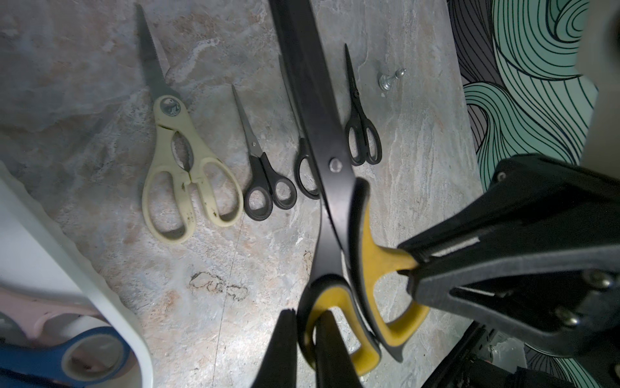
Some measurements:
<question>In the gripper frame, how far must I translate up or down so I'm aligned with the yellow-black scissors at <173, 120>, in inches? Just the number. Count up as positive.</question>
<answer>2.2</answer>
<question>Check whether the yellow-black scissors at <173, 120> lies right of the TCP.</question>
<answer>No.</answer>
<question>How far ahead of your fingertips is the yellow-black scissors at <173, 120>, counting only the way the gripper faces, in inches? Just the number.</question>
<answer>5.7</answer>
